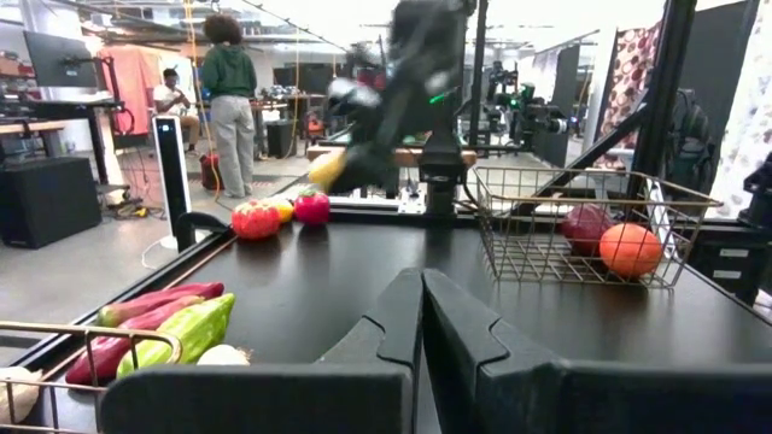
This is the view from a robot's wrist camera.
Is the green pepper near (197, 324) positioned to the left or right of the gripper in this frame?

From what I can see, left.

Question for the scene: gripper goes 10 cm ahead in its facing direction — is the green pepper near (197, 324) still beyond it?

yes

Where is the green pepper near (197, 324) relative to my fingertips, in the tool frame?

Move 18.3 cm left, 15.2 cm down and 19.9 cm forward.

